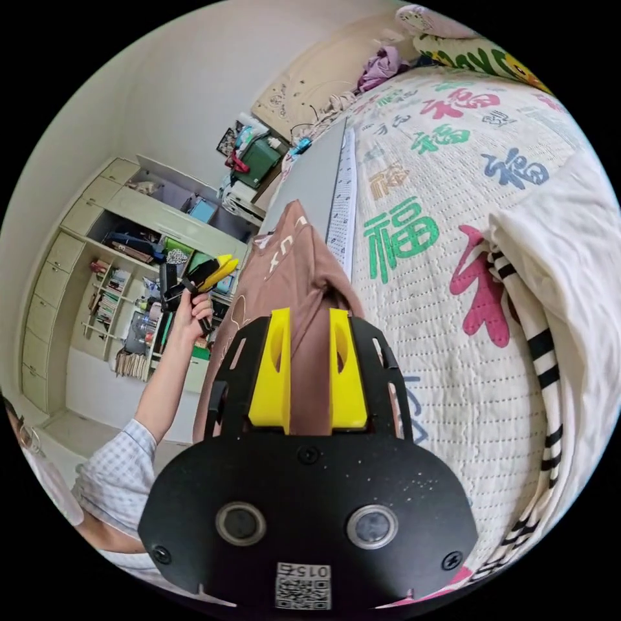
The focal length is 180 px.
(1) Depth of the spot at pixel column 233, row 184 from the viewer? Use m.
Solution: Looks like 1.938 m.
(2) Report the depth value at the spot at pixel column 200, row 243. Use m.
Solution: 2.478 m or so.
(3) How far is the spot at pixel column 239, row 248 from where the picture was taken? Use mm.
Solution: Its depth is about 2971 mm.
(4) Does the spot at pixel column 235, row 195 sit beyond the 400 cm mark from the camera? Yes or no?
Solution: no
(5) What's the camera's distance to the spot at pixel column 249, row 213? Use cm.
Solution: 226.6 cm.
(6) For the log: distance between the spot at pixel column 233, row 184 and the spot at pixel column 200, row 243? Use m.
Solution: My estimate is 1.086 m.
